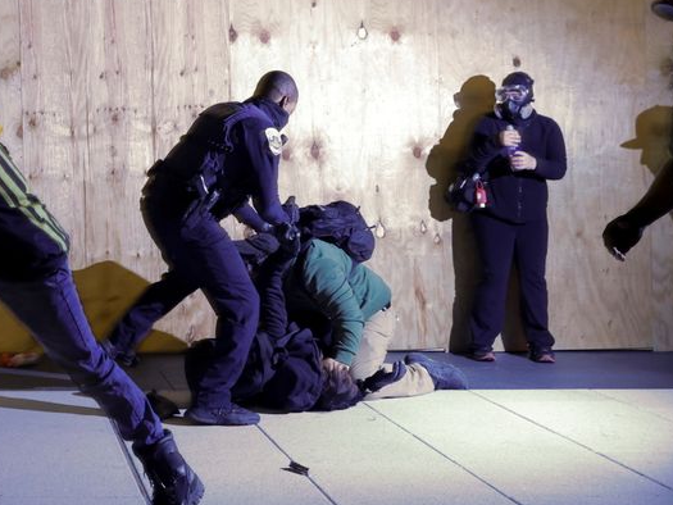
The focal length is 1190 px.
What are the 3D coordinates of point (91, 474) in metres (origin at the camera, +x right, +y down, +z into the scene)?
(-0.96, 0.88, 4.62)

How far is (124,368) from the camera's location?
7.31m

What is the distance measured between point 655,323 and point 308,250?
3.66 metres

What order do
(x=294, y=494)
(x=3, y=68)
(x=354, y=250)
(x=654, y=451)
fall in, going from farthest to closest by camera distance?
(x=3, y=68) > (x=354, y=250) > (x=654, y=451) > (x=294, y=494)

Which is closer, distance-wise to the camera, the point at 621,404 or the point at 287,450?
the point at 287,450

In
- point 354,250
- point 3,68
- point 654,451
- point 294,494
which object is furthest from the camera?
point 3,68

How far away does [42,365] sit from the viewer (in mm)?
7437

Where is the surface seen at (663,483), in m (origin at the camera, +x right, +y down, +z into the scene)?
(1.28, 0.91, 4.73)

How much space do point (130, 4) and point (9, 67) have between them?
0.91m

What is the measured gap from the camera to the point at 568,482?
4.69 meters

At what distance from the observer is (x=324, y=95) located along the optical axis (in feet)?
27.1

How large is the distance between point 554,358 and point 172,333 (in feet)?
8.63

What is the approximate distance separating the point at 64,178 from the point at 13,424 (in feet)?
8.97

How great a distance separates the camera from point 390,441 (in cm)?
540

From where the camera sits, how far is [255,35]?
26.7 feet

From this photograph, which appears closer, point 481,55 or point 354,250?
point 354,250

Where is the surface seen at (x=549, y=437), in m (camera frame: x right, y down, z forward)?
(0.99, 0.86, 5.57)

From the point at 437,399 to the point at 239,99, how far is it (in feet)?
8.89

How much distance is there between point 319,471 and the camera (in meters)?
4.81

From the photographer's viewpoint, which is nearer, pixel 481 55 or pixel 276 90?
pixel 276 90

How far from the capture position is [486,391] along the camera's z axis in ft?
22.5

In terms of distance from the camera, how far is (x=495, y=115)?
8179 mm

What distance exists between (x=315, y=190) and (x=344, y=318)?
249cm
